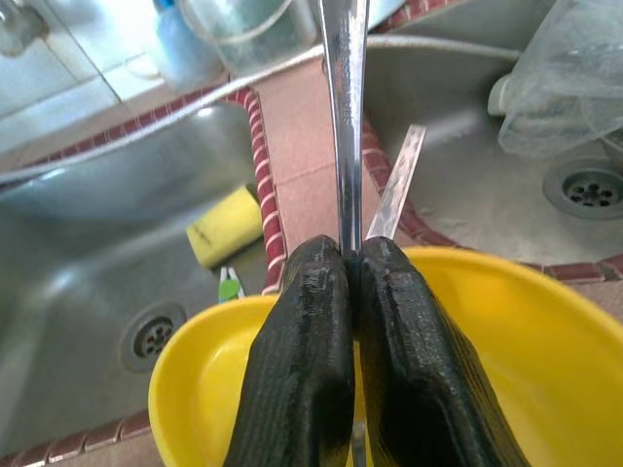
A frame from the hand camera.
So how far away from us is the fork at (343,116) in this picture? In cm, please. 8.6 cm
How far does the fork at (343,116) sit from the point at (20,424)? In cm, please. 49.4 cm
What's the distance to the point at (517,197) from the camera position? In cm, please. 38.8 cm
What's the camera's distance to the point at (20,292)? In cm, please. 47.9 cm
Estimate how far the point at (557,81) lies from the point at (20,292) in the physical scene. In cm, please. 62.9 cm
Please compute the straight-line distance between the point at (321,349) and the point at (440,305). In cm, please. 2.3 cm
Where along the depth axis is the point at (557,81), counting from the camera? In cm, please. 34.5 cm
Please report the distance between the lens and the point at (20,424). In cm, please. 40.2 cm
